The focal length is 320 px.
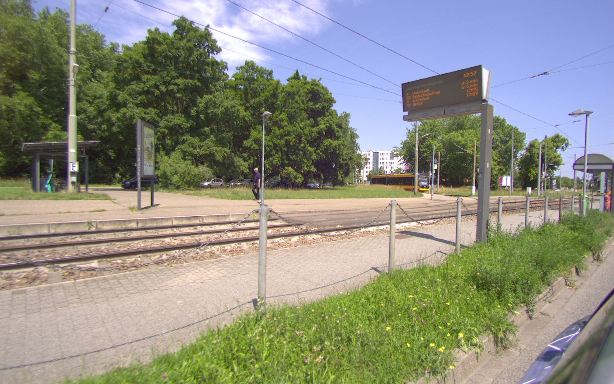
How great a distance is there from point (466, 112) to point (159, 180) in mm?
70059

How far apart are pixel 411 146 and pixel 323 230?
75.8 metres

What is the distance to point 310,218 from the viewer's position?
1176cm

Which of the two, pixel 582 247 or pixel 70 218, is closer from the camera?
pixel 582 247

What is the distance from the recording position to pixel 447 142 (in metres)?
73.9

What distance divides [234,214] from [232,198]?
693cm

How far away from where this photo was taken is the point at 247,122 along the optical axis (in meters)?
38.6

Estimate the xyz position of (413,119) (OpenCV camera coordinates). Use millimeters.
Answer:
(2457, -1480, 7063)

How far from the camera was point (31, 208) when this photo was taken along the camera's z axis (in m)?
11.0

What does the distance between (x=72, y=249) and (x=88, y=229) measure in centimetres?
236

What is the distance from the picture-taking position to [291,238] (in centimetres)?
810

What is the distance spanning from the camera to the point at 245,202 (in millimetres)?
15968

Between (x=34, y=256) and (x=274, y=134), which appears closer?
(x=34, y=256)

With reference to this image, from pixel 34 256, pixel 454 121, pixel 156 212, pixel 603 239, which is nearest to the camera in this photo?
pixel 34 256

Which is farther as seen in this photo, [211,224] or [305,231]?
[211,224]

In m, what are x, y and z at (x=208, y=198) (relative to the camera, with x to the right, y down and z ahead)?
(-5.37, 0.57, 18.01)

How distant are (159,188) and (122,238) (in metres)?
26.0

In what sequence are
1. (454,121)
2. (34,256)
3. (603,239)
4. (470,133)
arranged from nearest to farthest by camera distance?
(34,256), (603,239), (470,133), (454,121)

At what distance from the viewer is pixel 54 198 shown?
14.5 meters

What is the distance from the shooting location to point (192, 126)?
1143 inches

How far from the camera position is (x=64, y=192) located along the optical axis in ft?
52.5

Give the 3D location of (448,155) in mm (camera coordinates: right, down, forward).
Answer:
(33395, -7397, 72983)

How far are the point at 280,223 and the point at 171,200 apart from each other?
7.63 metres
